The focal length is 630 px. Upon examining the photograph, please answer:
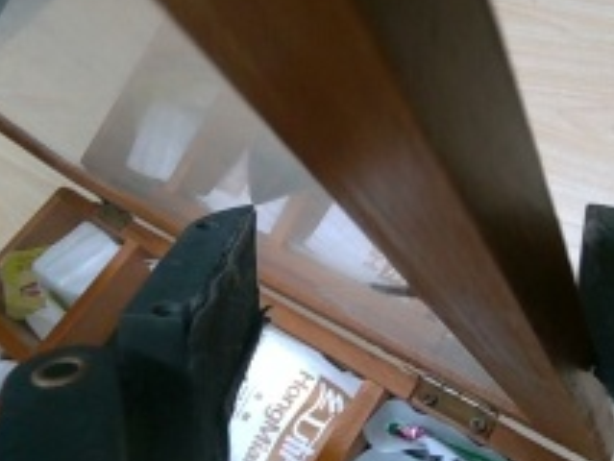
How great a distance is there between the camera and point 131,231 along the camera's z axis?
26.9 cm

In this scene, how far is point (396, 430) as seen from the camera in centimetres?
18.7

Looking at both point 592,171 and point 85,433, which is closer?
point 85,433

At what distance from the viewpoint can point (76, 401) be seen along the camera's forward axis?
0.210 ft

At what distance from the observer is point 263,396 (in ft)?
0.700

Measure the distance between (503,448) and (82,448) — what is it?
0.442ft

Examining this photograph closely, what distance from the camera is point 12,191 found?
0.410 meters

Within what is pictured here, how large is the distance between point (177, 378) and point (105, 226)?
0.222 metres

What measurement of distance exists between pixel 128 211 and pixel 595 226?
0.705 ft

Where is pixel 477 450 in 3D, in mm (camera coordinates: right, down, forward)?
(47, 61, 172)

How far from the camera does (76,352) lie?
0.236ft

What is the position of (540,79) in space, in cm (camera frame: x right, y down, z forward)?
(11.4, -7.4, 29.5)

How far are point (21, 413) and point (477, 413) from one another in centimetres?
13.8

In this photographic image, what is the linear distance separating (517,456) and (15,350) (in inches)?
7.63

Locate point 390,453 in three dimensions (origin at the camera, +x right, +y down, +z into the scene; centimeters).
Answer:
(2.5, 6.6, 18.5)

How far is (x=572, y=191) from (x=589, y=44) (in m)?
0.090

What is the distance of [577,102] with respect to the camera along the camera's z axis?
0.279 meters

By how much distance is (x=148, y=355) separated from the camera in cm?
7.2

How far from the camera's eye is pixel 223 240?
0.296 feet
